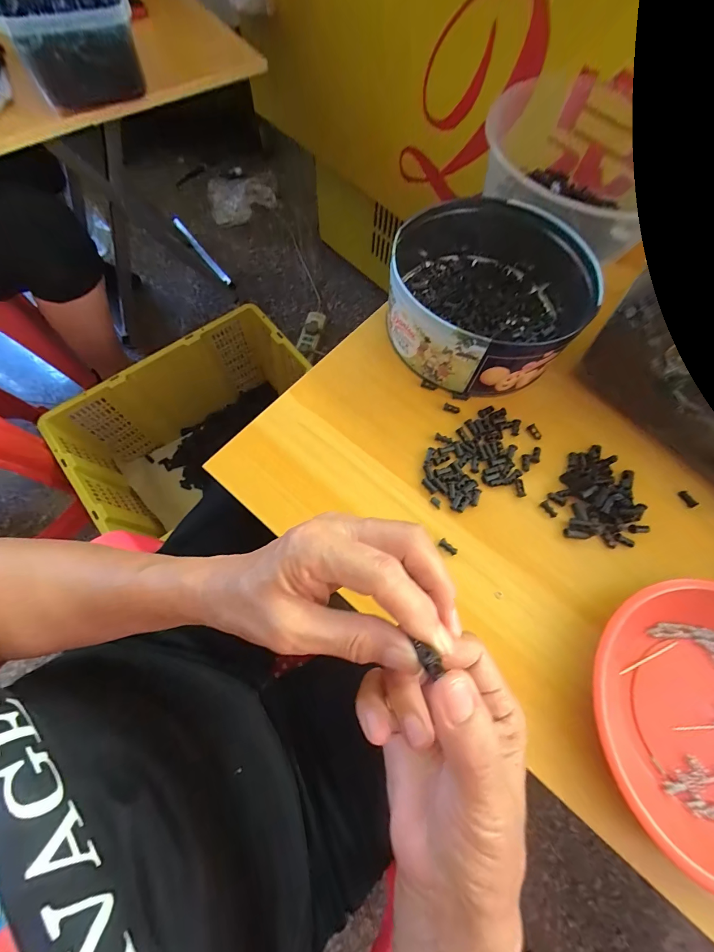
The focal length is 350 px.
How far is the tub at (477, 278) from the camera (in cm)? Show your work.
Endpoints: (388, 297), (603, 297)
True size ≈ 22.6 cm
Size in pixels = 603 - 388 = 215 px
Depth = focal length × true size / size in pixels = 350 × 22.6 / 215 = 36.8 cm
